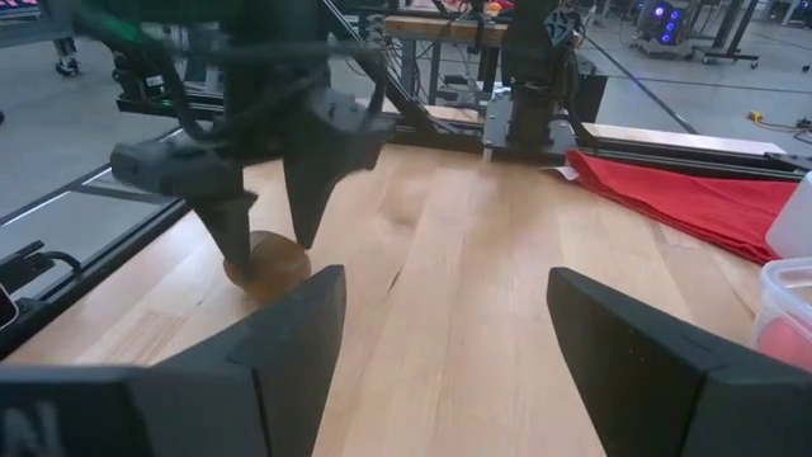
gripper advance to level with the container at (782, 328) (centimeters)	12
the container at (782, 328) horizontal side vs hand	right
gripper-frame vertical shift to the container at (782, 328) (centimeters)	10 down
